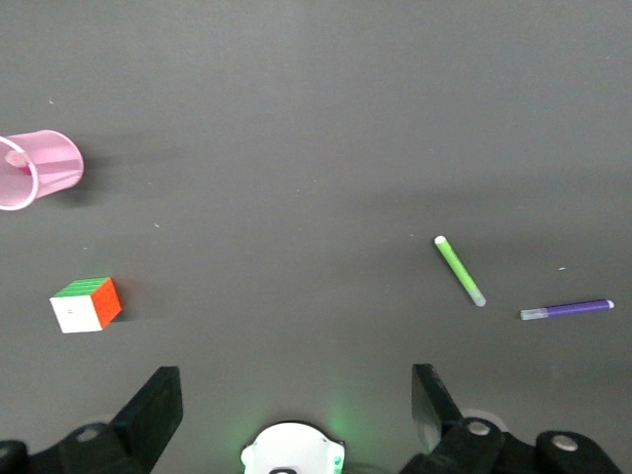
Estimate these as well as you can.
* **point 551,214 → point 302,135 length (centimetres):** 36.5
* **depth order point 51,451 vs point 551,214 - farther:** point 551,214
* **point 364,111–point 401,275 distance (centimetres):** 24.4
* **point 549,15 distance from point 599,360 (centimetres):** 52.5
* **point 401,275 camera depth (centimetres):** 59.7
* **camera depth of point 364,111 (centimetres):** 51.8
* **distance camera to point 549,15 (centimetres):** 46.8
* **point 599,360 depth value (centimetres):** 63.0
